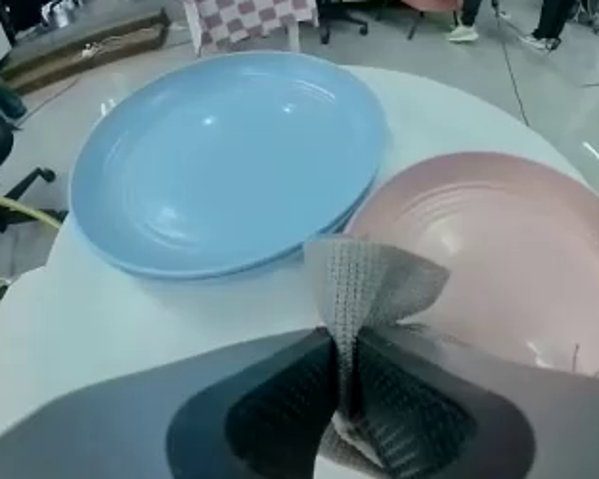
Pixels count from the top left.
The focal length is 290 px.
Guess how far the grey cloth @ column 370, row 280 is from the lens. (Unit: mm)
90 millimeters, roughly.
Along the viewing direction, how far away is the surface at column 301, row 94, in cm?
24.9 centimeters from the camera.
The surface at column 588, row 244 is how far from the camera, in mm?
Somewhere near 158 millimeters.
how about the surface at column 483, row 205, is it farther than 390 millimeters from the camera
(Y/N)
N.
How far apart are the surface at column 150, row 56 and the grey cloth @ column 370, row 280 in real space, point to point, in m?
Close to 2.456 meters.
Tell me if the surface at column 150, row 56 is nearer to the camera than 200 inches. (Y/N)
Y.
